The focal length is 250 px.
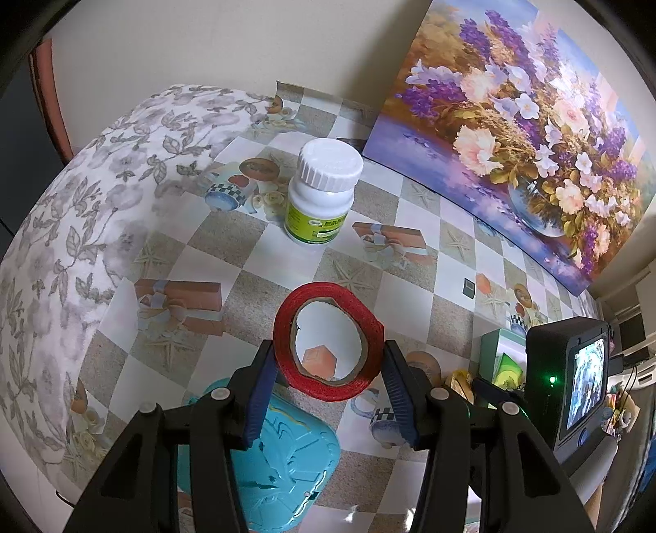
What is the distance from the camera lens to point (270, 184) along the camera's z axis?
0.918 feet

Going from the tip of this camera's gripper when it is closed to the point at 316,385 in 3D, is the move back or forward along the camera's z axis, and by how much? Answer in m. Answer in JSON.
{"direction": "back", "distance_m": 0.021}

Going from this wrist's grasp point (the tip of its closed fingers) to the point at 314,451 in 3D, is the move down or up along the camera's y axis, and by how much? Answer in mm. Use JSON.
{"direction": "down", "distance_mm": 52}

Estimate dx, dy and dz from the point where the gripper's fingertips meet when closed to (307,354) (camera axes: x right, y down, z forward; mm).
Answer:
(-16, 28, 81)

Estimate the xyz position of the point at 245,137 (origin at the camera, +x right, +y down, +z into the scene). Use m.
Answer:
(-0.117, -0.208, 0.308)

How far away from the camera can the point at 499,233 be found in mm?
355

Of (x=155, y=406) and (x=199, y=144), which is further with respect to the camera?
(x=199, y=144)

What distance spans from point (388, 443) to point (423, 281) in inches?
7.00

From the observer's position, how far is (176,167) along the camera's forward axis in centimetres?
26.1

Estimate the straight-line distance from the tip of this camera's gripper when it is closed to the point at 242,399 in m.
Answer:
0.063

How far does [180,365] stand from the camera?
0.180m

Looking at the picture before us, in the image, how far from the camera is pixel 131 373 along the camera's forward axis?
6.39 inches

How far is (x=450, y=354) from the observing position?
24.2 centimetres

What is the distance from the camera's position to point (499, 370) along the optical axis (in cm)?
22.0

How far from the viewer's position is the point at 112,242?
0.664 ft

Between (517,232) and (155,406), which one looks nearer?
(155,406)

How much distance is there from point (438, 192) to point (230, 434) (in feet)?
1.289

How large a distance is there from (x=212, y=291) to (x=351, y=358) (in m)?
0.140

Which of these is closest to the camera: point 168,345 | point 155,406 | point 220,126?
point 155,406

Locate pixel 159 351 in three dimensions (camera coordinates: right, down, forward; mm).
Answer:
(-146, 61, 179)

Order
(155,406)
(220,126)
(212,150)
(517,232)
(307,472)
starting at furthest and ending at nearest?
(517,232) → (220,126) → (212,150) → (307,472) → (155,406)

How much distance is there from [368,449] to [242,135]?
1.372 feet

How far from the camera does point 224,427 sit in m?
0.063

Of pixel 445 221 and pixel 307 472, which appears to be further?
pixel 445 221

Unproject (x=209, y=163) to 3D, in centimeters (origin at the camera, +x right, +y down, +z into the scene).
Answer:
(-15.2, -15.3, 27.4)

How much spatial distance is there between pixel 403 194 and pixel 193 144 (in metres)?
0.309

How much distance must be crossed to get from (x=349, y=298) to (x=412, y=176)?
30.2cm
